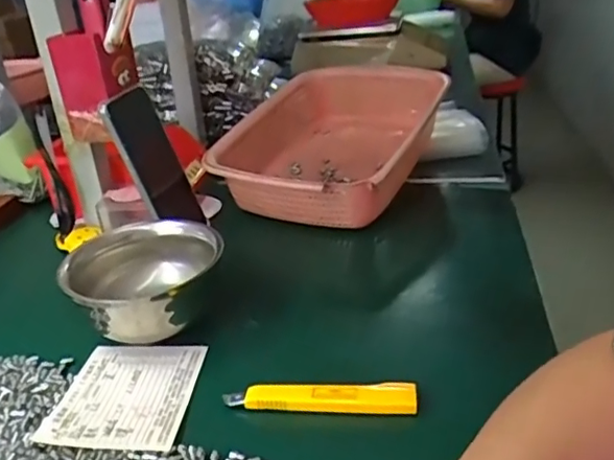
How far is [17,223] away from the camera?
72.0cm

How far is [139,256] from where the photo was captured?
502 millimetres

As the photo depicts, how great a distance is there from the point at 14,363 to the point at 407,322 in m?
0.306

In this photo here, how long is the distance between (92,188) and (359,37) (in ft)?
2.662

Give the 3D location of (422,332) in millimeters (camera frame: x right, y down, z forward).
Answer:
(89, 79, 454)

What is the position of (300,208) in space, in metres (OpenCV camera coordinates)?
(-0.007, -0.022, 0.614)

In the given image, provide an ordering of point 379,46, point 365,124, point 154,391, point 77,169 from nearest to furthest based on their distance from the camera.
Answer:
1. point 154,391
2. point 77,169
3. point 365,124
4. point 379,46

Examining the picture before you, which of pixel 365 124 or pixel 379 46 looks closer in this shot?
pixel 365 124

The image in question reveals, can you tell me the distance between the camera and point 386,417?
38.5 centimetres

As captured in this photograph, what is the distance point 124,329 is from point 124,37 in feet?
0.922

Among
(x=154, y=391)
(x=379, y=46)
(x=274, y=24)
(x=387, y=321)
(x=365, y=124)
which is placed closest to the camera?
(x=154, y=391)

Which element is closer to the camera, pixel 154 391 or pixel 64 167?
pixel 154 391

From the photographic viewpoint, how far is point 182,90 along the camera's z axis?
0.867 metres

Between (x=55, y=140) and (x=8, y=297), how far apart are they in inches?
9.16

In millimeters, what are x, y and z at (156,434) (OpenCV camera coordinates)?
(-97, 132, 380)

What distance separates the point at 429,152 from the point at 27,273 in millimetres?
525

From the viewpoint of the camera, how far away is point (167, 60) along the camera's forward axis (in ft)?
2.774

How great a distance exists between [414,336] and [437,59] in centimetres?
89.8

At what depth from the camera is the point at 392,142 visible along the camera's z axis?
32.21 inches

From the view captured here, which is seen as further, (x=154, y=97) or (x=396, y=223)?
(x=154, y=97)

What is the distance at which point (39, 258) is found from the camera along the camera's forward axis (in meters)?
0.729

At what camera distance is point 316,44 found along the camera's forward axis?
1.245 m

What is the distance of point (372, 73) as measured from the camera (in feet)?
2.641
